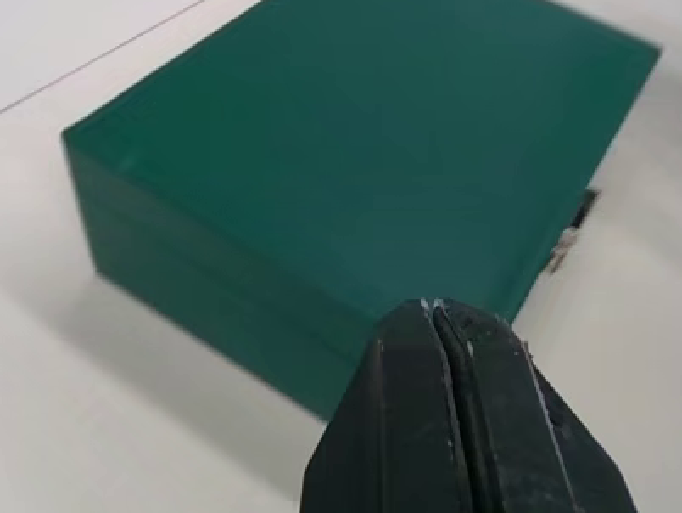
(1) Distance of the point at (394, 209) from the lens? Measure in mm.
Solution: Along the camera's viewing axis, the point at (394, 209) is 231 mm out.
(2) What depth would a depth sensor at the camera report for the point at (408, 338)? Measure in mm.
Solution: The distance between the lens and the point at (408, 338) is 75 mm.
(3) Need depth of the point at (275, 253) from the camera. Measure in mm.
Solution: The depth of the point at (275, 253) is 215 mm.
(4) The point at (516, 9) is how far from the camera? Measure in mm.
Solution: Looking through the camera, the point at (516, 9) is about 323 mm away.
(5) is the point at (506, 423) closer than 140 mm to the camera
Solution: Yes
(6) Please tell me the depth of the point at (165, 216) as seen from the camera. Measure in mm.
Solution: The point at (165, 216) has a depth from the camera of 230 mm.
(7) What is the depth value of the point at (435, 250)? Measure in mm.
Solution: The distance between the lens and the point at (435, 250) is 224 mm.
(8) In three-dimensional space, how far apart are the point at (275, 253) and the point at (394, 209)? Measure in mm.
Solution: The distance separating the point at (275, 253) and the point at (394, 209) is roughly 45 mm.
